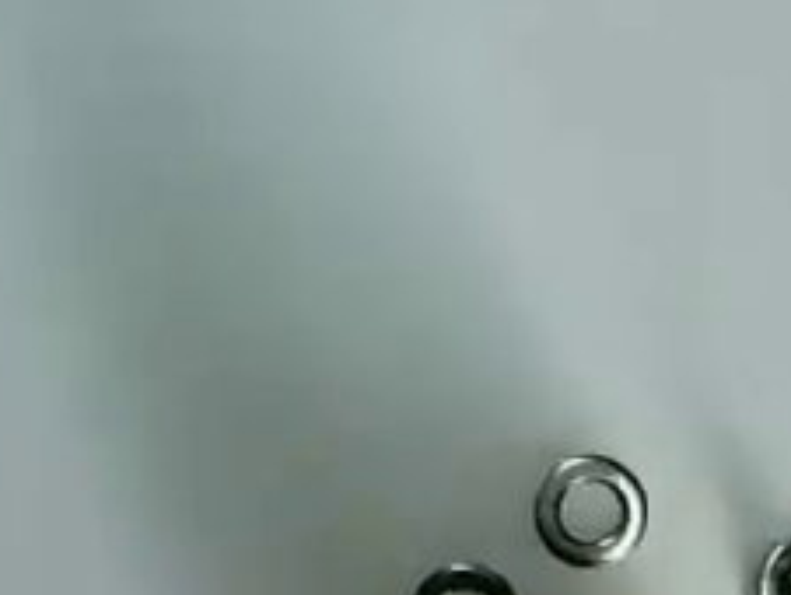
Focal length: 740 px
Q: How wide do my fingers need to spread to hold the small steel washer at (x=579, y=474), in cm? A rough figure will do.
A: 2 centimeters
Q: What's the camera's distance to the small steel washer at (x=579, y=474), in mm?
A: 127 millimeters
